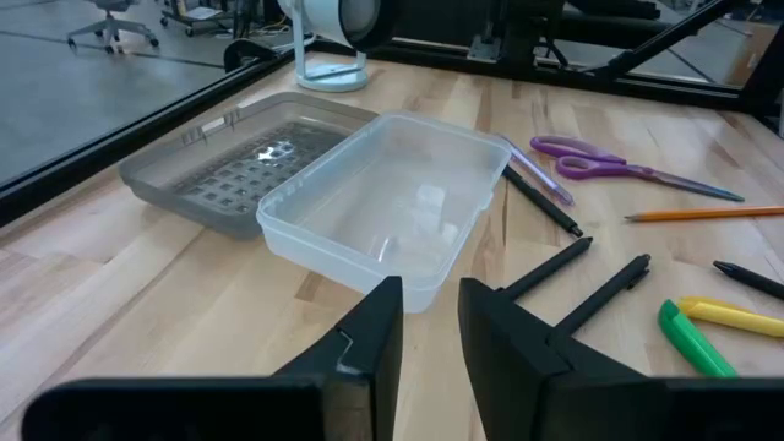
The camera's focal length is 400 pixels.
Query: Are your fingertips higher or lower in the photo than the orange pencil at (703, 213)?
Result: Lower.
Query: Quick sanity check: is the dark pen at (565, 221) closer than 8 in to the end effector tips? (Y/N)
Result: N.
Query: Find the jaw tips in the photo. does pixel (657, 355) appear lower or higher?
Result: Lower.
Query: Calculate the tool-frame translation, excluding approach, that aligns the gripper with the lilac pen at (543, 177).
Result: 5.3 in to the right; 1.3 in down.
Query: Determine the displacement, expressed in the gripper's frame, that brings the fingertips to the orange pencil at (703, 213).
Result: 10.8 in to the right; 2.3 in down; 9.8 in forward.
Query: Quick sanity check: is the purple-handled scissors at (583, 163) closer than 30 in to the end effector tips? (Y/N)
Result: Y.
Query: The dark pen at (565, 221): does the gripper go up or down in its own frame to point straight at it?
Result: Down.
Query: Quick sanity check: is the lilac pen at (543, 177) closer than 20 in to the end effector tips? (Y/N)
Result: Y.
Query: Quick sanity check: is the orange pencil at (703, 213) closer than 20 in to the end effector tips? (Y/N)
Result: Y.
